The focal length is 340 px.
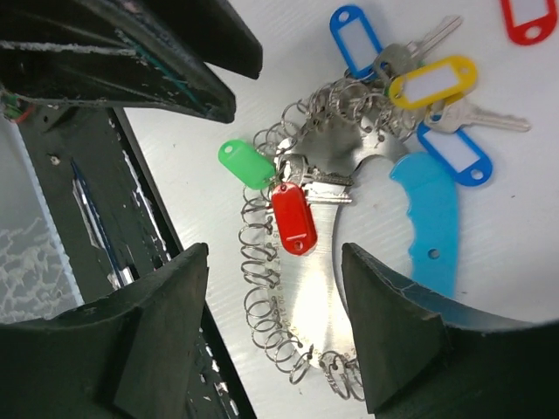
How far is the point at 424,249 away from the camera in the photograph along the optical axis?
0.648 feet

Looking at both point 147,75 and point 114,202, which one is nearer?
point 147,75

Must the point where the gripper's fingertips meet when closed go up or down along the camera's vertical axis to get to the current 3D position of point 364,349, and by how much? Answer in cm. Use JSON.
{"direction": "down", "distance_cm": 2.8}

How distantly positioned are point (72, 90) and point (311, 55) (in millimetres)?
154

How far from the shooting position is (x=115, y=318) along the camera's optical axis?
2.70 inches

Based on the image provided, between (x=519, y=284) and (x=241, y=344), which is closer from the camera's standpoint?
(x=519, y=284)

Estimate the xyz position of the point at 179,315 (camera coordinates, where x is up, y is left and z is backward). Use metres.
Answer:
(-0.031, 0.030, -0.101)

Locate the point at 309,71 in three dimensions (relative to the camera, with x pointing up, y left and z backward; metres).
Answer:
(0.093, -0.020, -0.226)

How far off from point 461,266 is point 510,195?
0.05 metres

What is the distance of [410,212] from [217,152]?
14.4 cm

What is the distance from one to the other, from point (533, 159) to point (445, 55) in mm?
74

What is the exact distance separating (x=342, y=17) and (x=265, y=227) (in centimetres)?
14.5

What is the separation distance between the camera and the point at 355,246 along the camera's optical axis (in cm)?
13.8

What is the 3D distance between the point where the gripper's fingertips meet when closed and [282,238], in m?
0.08

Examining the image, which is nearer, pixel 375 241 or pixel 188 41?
pixel 188 41

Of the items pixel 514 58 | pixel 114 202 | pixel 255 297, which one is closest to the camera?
pixel 514 58

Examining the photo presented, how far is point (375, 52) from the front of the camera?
0.674 feet

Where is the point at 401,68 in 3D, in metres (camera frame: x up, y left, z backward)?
(0.083, -0.071, -0.198)

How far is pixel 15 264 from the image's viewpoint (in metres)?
0.36

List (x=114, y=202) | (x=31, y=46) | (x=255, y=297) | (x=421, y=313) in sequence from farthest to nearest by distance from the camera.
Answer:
(x=114, y=202), (x=255, y=297), (x=31, y=46), (x=421, y=313)

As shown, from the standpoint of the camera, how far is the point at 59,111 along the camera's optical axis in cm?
31.4

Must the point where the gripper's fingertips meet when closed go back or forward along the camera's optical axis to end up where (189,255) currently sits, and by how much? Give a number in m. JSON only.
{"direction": "back", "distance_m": 0.027}

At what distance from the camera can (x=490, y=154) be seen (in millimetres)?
186

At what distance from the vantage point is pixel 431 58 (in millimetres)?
196

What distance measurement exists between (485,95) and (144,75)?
0.18m

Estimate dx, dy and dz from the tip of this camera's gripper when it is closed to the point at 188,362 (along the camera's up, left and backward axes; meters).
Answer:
(-0.033, 0.028, 0.038)

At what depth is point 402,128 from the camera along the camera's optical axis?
0.20 meters
